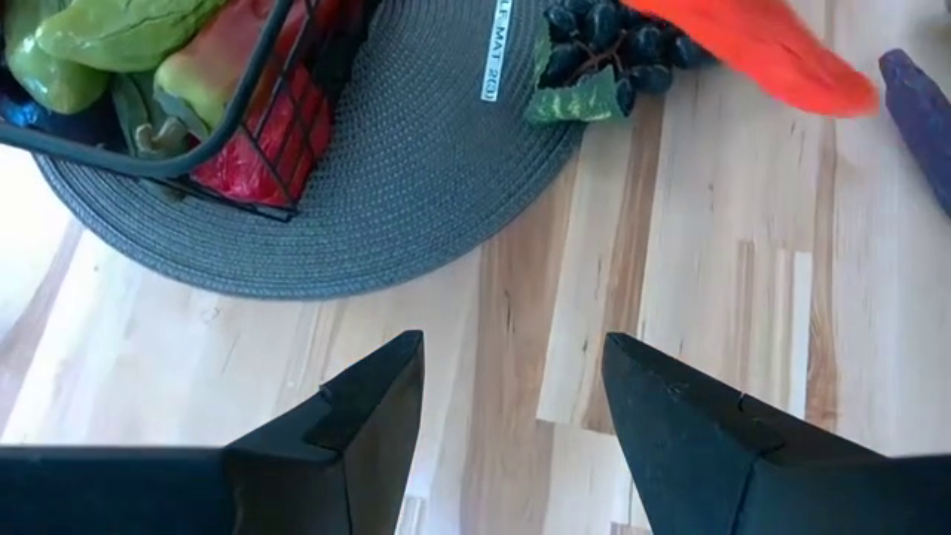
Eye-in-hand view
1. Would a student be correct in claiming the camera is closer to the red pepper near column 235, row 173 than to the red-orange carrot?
no
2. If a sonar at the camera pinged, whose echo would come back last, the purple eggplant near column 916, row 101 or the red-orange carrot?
the purple eggplant
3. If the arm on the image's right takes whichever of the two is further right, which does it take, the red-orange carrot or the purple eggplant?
the purple eggplant
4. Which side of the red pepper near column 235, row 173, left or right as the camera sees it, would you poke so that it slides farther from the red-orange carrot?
right
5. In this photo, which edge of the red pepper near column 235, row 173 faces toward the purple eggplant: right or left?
right
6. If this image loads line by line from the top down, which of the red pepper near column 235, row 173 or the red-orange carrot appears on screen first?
the red-orange carrot
